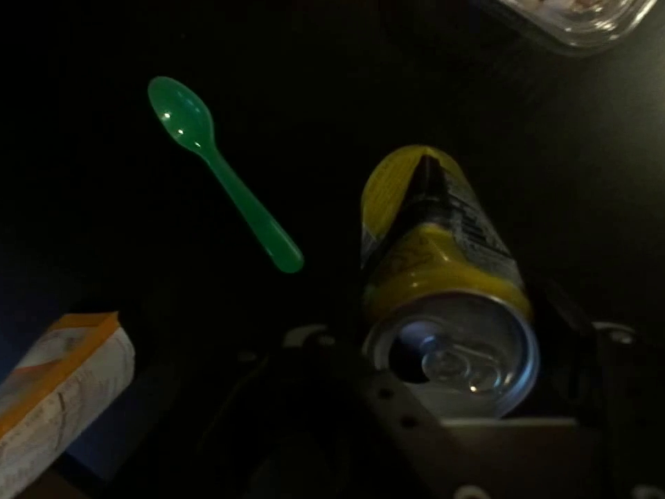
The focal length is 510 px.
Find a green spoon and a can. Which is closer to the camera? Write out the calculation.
Green spoon: at (182, 111), depth ~ 34.2 cm
Can: at (447, 307), depth ~ 14.5 cm
Comparison: 14.5 < 34.2
Answer: can
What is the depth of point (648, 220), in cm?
33.8
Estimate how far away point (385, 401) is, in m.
0.093
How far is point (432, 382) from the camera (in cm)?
15.5
